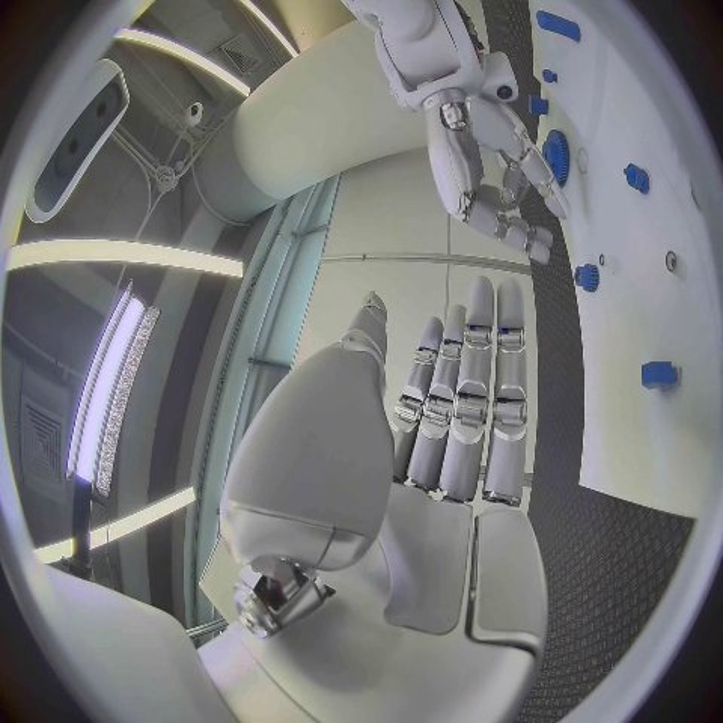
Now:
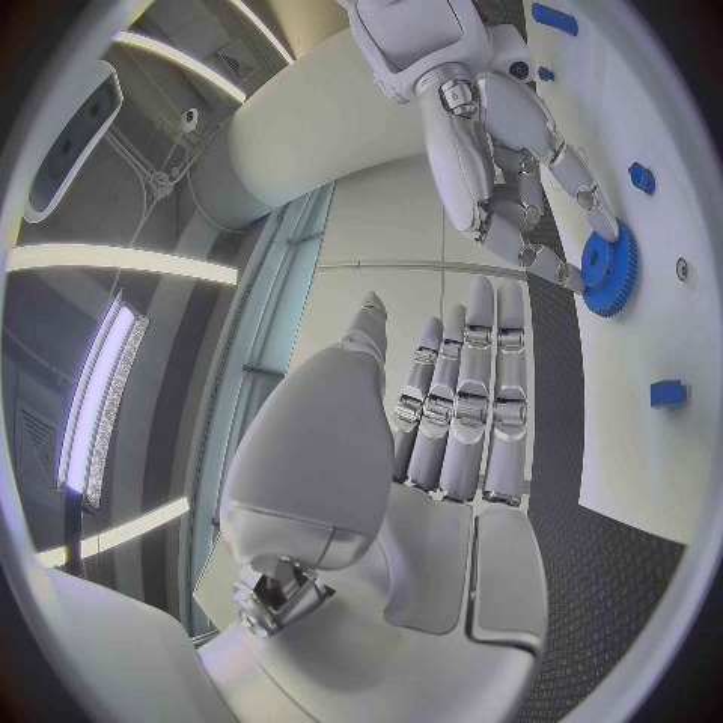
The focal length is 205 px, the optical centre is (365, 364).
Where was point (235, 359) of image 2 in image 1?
[241, 351]
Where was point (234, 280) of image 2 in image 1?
[239, 273]
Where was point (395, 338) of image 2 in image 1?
[400, 329]
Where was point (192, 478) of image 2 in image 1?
[198, 468]
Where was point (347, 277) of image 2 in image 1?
[352, 269]
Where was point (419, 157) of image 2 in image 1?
[424, 150]
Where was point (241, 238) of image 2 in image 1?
[246, 231]
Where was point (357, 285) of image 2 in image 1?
[363, 278]
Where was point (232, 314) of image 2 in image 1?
[238, 306]
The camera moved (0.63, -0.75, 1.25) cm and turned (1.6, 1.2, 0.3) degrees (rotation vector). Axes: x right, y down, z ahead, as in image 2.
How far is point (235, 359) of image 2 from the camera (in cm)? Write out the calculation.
In image 1: (241, 351)
Lens distortion: too large to triangulate
Depth by eye ≈ 182.5 cm
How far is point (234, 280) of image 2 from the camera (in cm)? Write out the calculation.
In image 1: (239, 273)
Lens distortion: too large to triangulate
Depth by eye ≈ 139.5 cm
